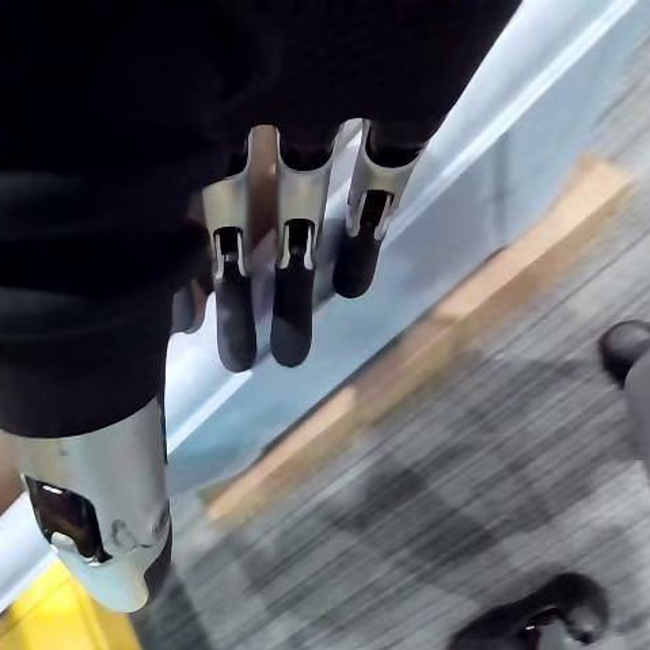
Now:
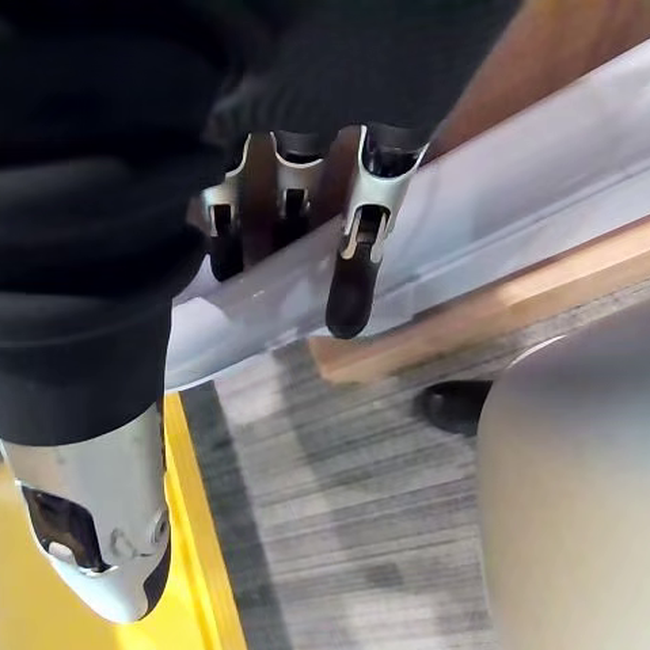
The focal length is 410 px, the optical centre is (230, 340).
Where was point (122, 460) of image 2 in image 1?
on the gripper
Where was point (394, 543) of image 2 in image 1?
out of view
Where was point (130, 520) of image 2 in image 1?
on the gripper
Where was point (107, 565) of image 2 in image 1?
on the gripper
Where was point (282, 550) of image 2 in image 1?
out of view
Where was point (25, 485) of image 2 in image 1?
on the gripper
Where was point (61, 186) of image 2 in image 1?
on the gripper
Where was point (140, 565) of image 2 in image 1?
on the gripper
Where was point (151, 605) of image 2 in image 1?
on the gripper
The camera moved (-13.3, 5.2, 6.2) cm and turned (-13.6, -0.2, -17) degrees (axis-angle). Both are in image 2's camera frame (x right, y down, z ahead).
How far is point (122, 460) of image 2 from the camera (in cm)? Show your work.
Match in image 1: it moves with the camera, so can't triangulate
Depth ~ 6.6 cm
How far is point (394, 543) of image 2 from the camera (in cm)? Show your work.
Match in image 1: out of view, so can't triangulate
Depth ~ 55.7 cm
